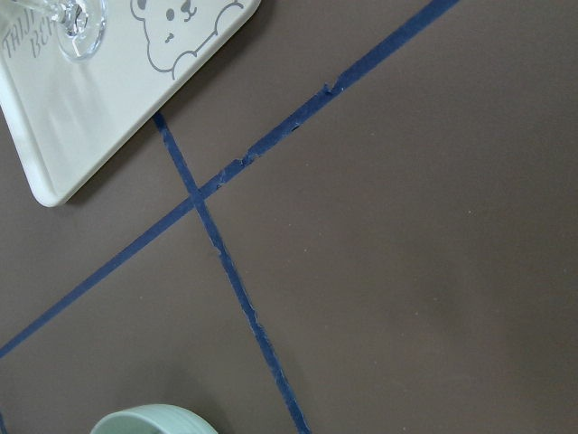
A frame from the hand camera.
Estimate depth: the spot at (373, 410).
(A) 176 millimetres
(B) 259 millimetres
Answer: (B) 259 millimetres
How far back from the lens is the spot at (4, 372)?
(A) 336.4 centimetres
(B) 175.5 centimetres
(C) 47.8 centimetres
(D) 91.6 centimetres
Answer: (C) 47.8 centimetres
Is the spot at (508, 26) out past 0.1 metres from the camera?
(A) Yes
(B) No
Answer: (A) Yes
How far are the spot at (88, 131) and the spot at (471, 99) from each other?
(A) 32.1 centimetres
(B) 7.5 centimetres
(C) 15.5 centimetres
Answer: (A) 32.1 centimetres
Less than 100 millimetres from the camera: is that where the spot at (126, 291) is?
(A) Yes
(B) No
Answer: (B) No
